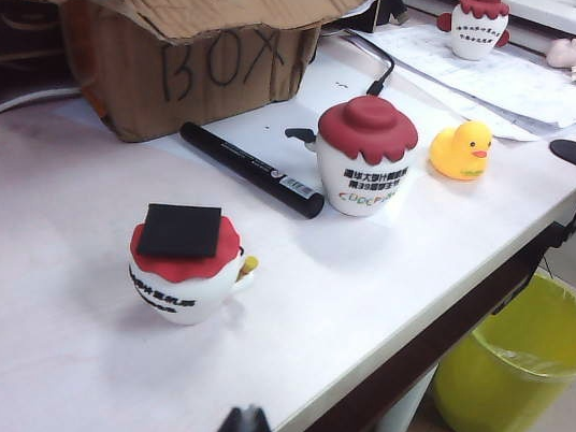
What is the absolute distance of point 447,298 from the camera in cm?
28.7

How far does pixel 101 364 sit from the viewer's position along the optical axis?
23.0cm

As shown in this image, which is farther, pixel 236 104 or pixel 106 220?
pixel 236 104

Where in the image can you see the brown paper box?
(203, 45)

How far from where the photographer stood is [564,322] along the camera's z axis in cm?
98.8

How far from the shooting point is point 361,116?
0.963ft

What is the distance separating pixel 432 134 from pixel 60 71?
13.36 inches

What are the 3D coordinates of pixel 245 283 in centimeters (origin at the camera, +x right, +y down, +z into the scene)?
(-2.2, 3.6, 25.7)

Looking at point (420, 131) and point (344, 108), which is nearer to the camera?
point (344, 108)

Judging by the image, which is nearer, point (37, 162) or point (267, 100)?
point (37, 162)

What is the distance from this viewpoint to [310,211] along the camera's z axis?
325 mm

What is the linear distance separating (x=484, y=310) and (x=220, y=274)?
278mm

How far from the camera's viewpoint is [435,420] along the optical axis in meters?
1.018

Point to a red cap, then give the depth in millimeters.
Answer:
(365, 156), 289 millimeters

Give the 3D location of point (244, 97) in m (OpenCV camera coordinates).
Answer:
(-0.038, -0.105, 0.435)

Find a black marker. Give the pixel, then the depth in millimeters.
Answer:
[250,168], 351 millimeters

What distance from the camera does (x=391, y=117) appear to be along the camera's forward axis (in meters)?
0.297

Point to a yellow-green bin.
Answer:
[519,358]

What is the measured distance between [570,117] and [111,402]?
0.491 m

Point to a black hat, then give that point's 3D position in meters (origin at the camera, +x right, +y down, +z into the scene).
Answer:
[181, 231], at (-0.050, 0.007, 0.227)

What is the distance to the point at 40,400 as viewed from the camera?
0.701 feet

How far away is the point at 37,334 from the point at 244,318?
0.101m

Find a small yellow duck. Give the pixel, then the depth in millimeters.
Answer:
(460, 150), 371 millimeters
